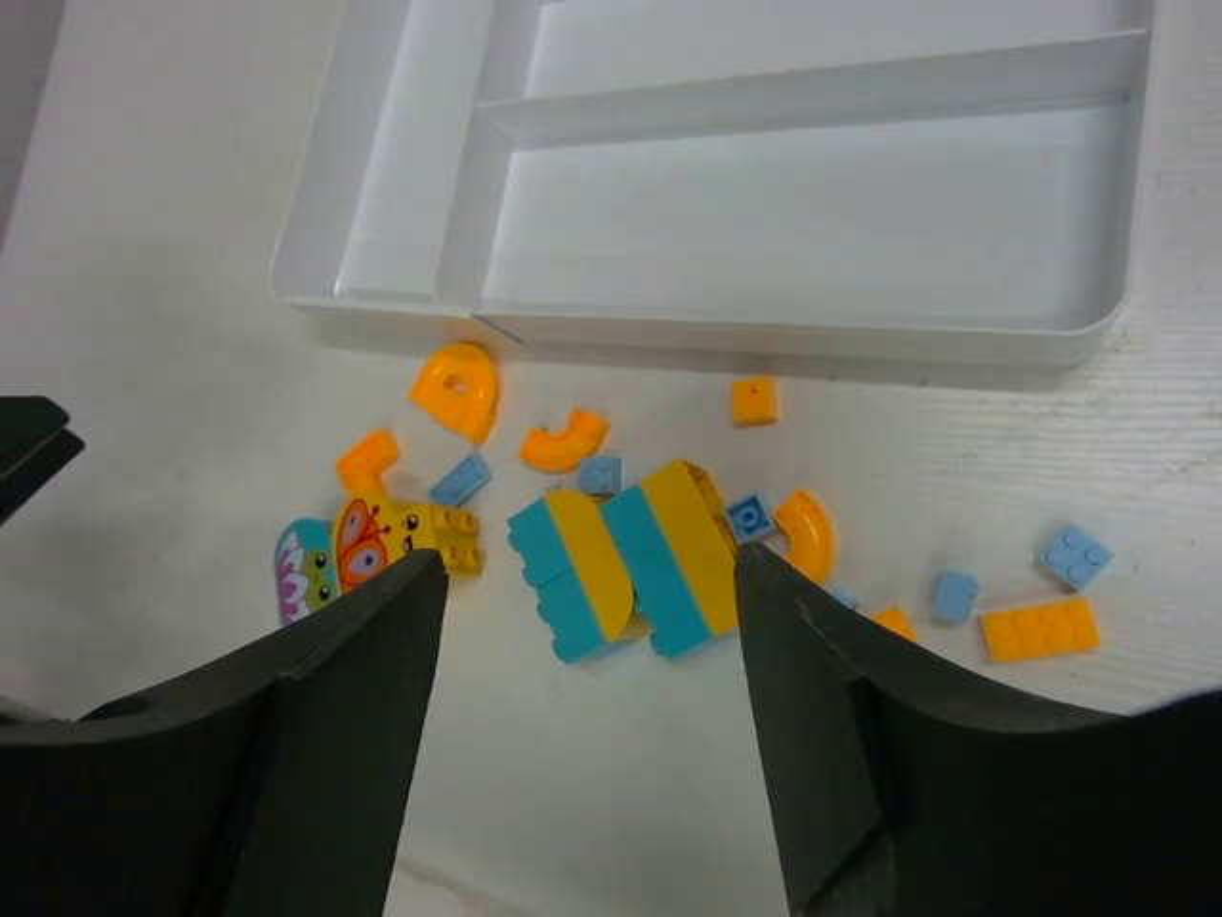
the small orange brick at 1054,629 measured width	0.6in
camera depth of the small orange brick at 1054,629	9.4in
